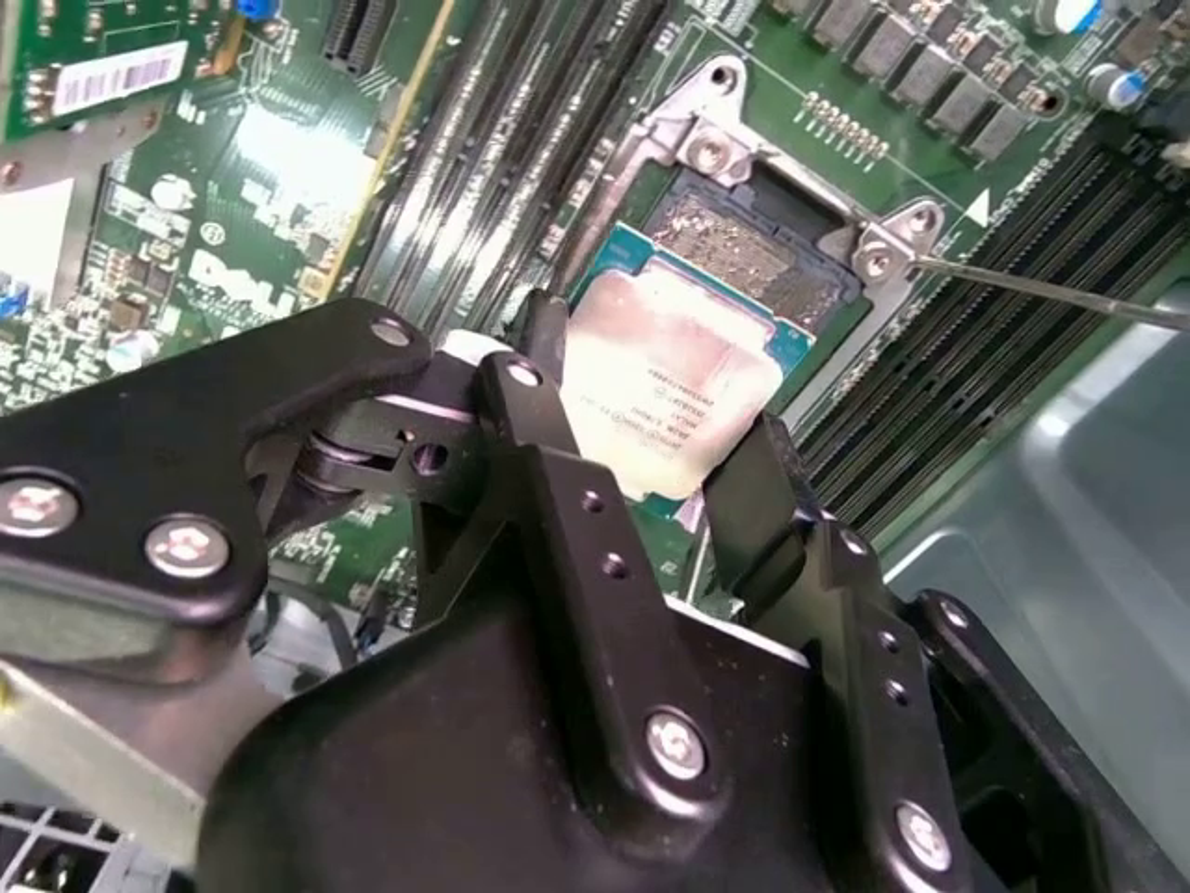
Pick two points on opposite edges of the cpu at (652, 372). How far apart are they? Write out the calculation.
Actual size ≈ 4.4 cm
Edges: (569, 320), (744, 430)
Apparent size = √((744 - 569)² + (430 - 320)²) = 207 px
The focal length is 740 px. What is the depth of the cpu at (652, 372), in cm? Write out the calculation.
Depth = focal length · actual size / apparent size = 740 · 4.4 / 207 = 15.7 cm
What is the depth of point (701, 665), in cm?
8.4
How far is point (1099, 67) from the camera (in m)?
0.150
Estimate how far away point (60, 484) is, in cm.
6.2
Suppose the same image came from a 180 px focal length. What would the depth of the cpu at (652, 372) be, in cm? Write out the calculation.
Depth = focal length · actual size / apparent size = 180 · 4.4 / 207 = 3.8 cm
